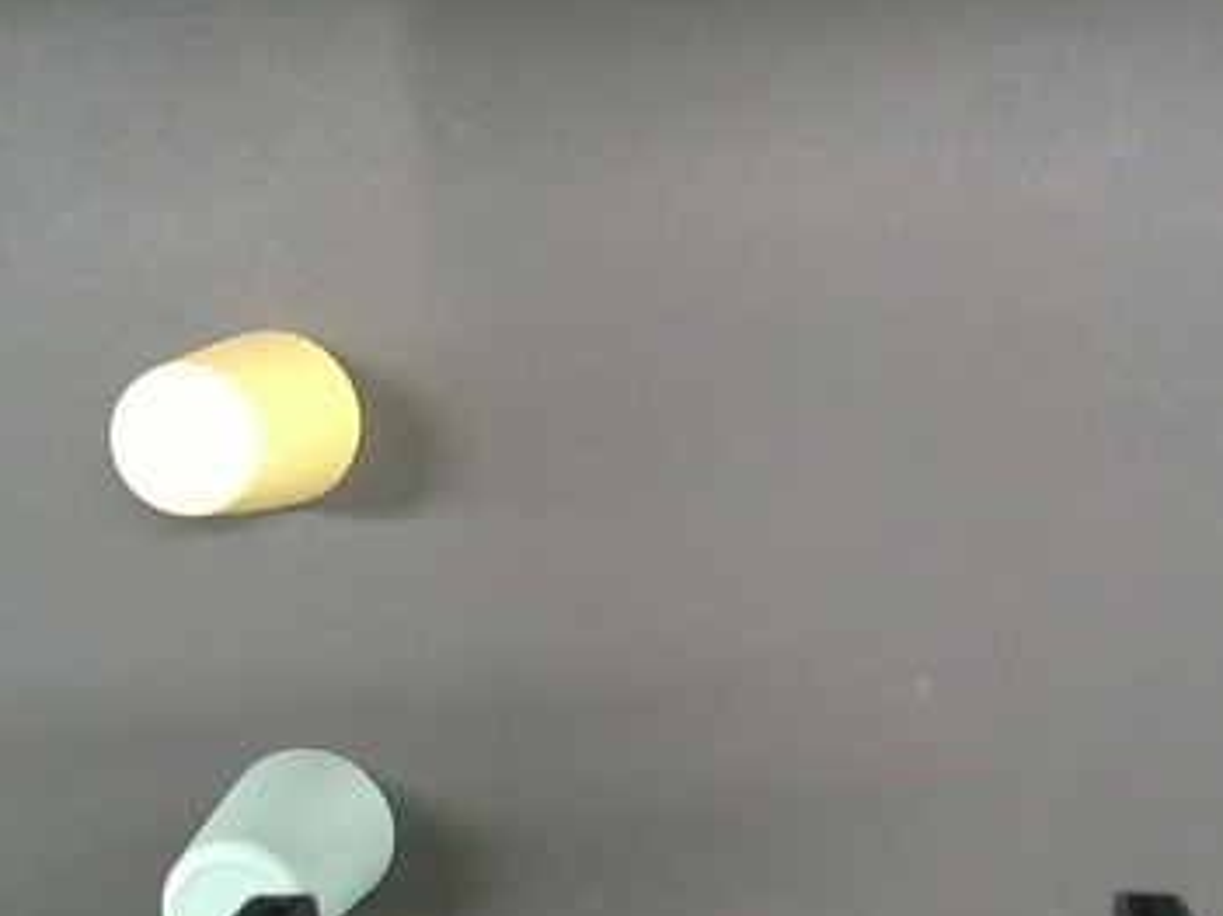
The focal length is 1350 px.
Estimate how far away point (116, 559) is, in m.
0.585
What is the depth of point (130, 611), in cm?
58.8
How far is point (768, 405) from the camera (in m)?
0.577
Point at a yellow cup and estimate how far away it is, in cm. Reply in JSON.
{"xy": [249, 426], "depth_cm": 49.3}
